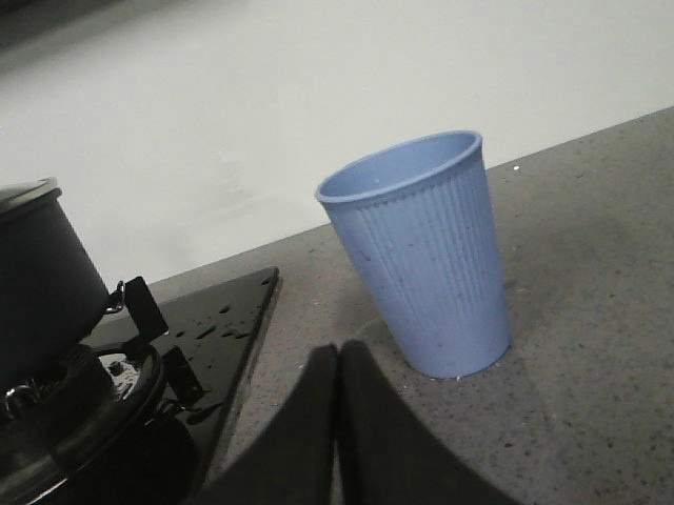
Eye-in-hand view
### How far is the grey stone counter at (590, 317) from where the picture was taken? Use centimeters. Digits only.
26.1

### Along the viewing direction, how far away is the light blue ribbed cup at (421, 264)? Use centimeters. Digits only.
22.4

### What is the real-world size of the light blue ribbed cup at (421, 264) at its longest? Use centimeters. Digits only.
12.5

